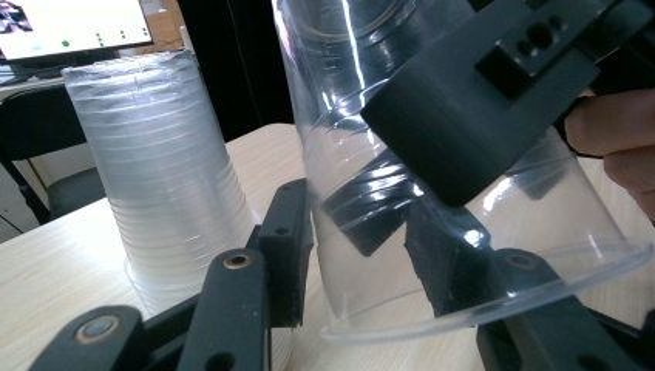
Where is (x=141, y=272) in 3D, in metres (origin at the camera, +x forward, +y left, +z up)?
(0.153, 0.085, -0.041)

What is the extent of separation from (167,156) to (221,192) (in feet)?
0.096

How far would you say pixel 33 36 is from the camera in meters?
1.276

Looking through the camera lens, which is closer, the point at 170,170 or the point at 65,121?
the point at 170,170

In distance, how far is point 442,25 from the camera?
0.090 m

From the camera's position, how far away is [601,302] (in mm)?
218

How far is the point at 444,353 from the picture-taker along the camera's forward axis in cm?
20.1

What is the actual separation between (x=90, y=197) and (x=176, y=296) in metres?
1.082

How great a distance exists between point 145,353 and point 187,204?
0.298 feet

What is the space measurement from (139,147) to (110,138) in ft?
0.038

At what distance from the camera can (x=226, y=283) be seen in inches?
2.49

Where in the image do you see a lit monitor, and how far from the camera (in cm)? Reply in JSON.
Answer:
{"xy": [76, 27], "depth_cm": 135.6}

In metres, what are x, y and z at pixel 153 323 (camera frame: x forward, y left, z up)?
(0.062, 0.032, -0.026)

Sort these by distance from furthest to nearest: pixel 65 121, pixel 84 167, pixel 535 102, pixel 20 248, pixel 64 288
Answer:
pixel 84 167 > pixel 65 121 > pixel 20 248 > pixel 64 288 > pixel 535 102

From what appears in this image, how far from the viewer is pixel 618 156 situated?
0.119 metres

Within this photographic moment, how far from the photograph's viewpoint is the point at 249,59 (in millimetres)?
1134

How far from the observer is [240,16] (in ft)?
3.493

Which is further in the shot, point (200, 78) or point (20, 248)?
point (20, 248)
